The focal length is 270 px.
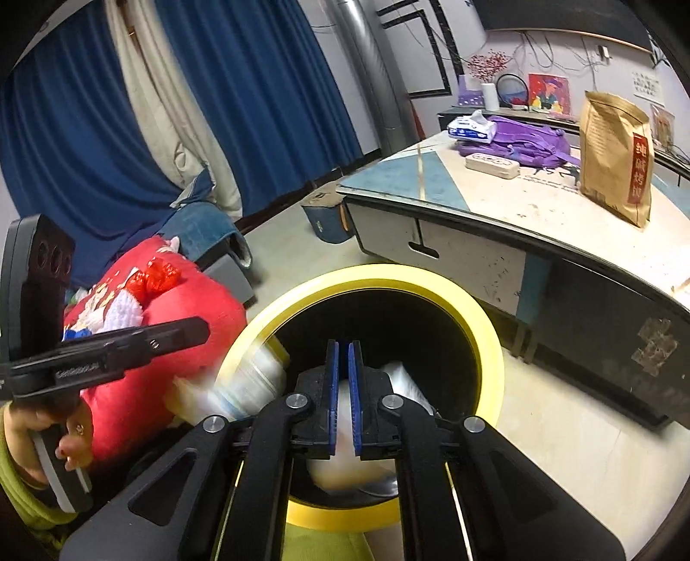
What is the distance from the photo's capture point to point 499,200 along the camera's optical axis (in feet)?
1.544

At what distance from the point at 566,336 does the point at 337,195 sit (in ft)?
3.788

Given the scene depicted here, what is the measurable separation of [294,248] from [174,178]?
0.969 meters

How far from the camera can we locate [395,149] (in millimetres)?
2047

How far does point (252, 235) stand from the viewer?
6.282 feet

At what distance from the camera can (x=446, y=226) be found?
549mm

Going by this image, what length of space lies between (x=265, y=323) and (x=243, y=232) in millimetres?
1867

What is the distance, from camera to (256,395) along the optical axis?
10.20 inches

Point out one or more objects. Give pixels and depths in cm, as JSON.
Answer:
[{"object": "bag", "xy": [255, 379], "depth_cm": 26.7}]

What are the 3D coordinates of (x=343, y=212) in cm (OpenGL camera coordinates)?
(0.4, 35.1, -128.1)

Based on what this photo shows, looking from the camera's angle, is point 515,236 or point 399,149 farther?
point 399,149

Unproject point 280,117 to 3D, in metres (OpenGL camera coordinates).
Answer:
(-0.470, 1.258, -1.681)

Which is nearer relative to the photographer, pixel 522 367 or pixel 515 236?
pixel 515 236

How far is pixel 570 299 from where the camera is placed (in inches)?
14.33

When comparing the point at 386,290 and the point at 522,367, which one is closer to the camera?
the point at 386,290

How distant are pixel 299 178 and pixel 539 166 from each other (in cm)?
181.0

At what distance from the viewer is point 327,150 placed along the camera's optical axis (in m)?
2.032

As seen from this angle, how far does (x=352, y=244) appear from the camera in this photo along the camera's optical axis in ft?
4.369
